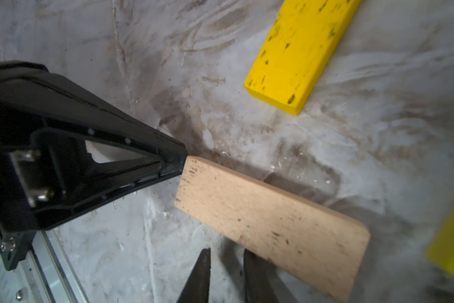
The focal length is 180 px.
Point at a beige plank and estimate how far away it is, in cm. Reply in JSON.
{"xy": [311, 240], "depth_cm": 7.1}
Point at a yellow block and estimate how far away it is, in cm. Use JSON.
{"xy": [309, 27], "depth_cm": 7.9}
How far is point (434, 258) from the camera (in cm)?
6.7
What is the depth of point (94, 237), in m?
0.154
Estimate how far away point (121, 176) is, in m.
0.101
